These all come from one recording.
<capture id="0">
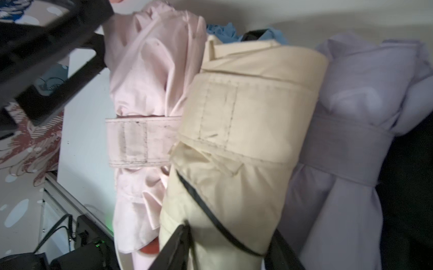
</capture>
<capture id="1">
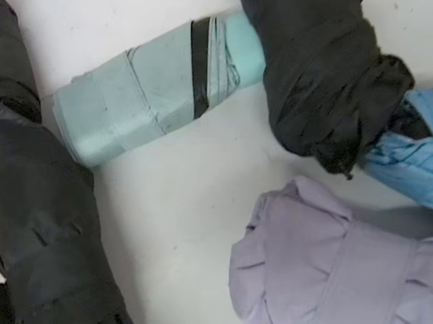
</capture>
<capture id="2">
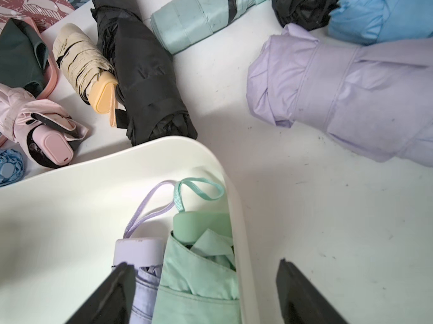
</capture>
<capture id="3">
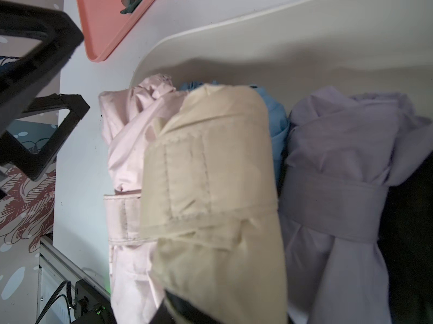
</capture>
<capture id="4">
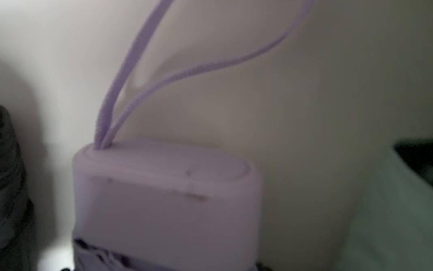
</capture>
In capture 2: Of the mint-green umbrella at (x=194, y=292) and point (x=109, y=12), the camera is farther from point (x=109, y=12).
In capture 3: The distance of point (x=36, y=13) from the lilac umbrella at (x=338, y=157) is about 152 millimeters.
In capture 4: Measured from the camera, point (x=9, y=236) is 78 millimeters away.
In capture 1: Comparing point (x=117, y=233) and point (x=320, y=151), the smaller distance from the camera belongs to point (x=320, y=151).
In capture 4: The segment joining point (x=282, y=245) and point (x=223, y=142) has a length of 37 millimeters.
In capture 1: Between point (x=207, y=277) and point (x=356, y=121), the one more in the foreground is point (x=356, y=121).
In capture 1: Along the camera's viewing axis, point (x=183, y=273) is 272 millimeters out.
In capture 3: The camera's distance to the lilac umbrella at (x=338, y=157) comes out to 96 millimeters.
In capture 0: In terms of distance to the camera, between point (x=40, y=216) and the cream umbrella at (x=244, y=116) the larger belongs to point (x=40, y=216).
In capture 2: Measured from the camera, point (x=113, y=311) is 81 millimeters away.
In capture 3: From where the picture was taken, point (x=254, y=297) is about 57 millimeters away.
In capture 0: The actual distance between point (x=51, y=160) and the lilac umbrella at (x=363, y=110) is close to 658 millimeters.
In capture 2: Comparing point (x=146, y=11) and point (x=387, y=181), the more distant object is point (x=146, y=11).
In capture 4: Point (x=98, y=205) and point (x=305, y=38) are 70 millimeters apart.
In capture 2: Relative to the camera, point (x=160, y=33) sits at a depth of 261 millimeters.
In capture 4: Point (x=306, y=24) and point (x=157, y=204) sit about 59 millimeters from each other.
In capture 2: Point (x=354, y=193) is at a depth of 188 millimeters.
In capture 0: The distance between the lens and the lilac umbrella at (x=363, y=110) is 84 millimeters.
